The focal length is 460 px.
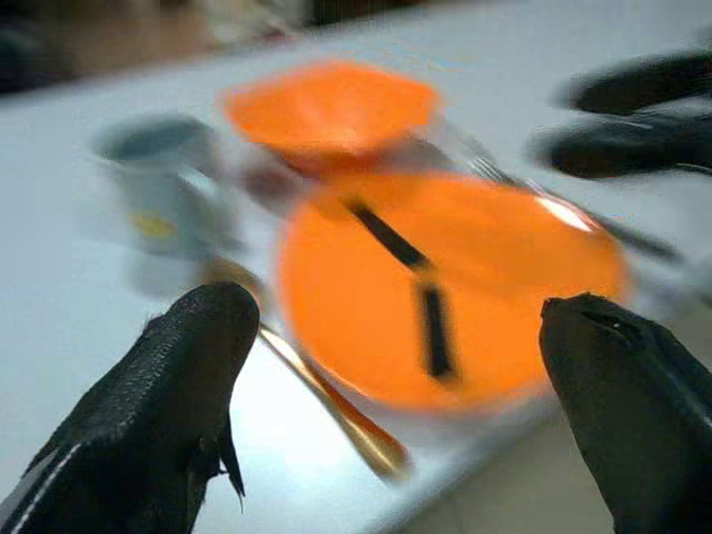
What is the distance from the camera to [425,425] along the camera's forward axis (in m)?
0.236

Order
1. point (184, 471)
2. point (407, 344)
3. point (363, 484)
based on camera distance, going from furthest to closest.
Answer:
point (407, 344) → point (363, 484) → point (184, 471)

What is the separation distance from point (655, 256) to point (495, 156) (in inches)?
6.66

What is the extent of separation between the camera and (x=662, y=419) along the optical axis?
0.064 metres

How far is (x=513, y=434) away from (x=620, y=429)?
0.556 ft

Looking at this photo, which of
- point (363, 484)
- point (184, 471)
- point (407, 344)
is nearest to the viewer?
point (184, 471)

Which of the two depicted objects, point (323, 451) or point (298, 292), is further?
point (298, 292)

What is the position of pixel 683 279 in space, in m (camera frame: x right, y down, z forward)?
(0.221, 0.007, 0.315)

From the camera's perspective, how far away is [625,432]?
0.072 meters

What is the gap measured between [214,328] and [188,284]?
0.859 ft

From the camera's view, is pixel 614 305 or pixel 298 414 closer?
pixel 614 305

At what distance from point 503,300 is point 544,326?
20.0cm

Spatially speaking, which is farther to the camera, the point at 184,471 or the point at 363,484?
the point at 363,484

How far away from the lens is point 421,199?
14.91 inches

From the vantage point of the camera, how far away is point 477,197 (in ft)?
1.225

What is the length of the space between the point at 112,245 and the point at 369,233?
0.205 meters

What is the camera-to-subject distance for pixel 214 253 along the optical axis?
33.6 cm

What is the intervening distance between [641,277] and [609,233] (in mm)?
47

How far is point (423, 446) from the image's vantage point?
22.8 centimetres

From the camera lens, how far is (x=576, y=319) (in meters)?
0.086

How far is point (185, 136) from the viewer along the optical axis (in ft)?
1.134

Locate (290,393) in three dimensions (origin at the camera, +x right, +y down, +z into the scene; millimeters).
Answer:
(-40, 68, 251)

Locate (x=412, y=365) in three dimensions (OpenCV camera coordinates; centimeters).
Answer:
(2.8, 5.5, 26.0)
